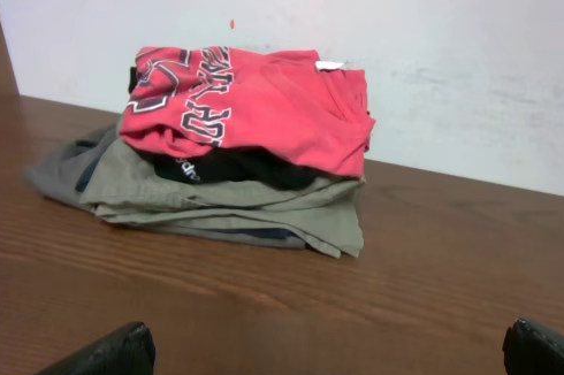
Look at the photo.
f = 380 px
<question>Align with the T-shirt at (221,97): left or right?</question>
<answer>Easy: left.</answer>
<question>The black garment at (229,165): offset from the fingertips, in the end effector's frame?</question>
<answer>Shift 98 mm left, 51 mm down and 273 mm forward.</answer>
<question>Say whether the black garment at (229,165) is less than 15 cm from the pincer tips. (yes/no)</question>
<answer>no</answer>
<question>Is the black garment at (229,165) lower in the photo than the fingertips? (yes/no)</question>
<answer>No.</answer>
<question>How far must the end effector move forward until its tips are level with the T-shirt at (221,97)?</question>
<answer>I'd say 304 mm.</answer>
